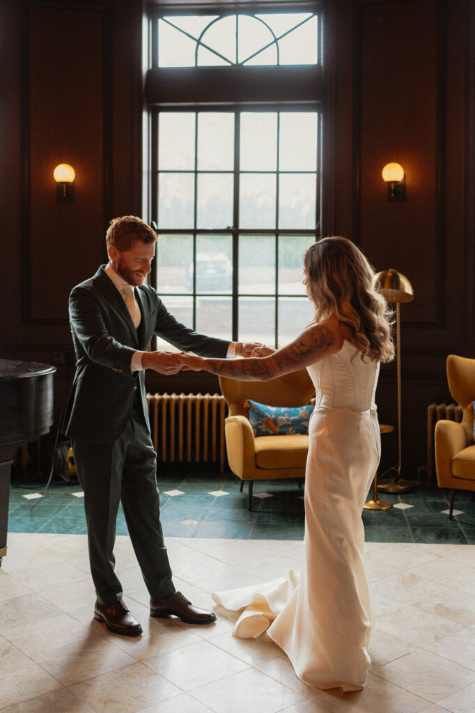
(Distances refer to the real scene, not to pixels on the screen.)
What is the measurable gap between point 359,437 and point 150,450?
3.01 ft

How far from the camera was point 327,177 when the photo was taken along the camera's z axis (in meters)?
5.78

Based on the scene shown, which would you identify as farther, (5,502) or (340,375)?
(5,502)

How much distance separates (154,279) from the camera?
20.2ft

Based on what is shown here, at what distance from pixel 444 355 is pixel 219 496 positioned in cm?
212

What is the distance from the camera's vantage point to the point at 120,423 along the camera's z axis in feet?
9.16

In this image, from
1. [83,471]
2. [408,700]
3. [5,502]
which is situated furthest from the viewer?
[5,502]

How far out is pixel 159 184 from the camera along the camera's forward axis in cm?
616

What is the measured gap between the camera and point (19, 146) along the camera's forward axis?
5.86 meters

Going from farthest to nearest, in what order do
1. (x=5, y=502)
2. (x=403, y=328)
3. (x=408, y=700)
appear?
1. (x=403, y=328)
2. (x=5, y=502)
3. (x=408, y=700)

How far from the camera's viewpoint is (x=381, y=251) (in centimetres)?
573

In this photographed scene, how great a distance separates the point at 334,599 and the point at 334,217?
391cm

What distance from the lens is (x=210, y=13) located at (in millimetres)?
6039

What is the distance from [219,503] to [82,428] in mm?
2366

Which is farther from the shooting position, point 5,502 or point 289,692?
point 5,502

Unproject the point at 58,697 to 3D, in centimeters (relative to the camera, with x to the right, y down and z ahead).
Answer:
(-59, 113, 236)

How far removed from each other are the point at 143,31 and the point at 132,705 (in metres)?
5.22

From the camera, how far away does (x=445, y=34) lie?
18.2 ft

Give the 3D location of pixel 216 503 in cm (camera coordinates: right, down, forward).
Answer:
(-14, 103, 493)

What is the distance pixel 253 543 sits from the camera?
403 centimetres

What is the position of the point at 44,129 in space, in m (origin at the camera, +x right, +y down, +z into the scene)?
(-1.59, -1.88, 5.86)

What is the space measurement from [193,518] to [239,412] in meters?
0.94

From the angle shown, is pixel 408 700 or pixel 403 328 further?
pixel 403 328
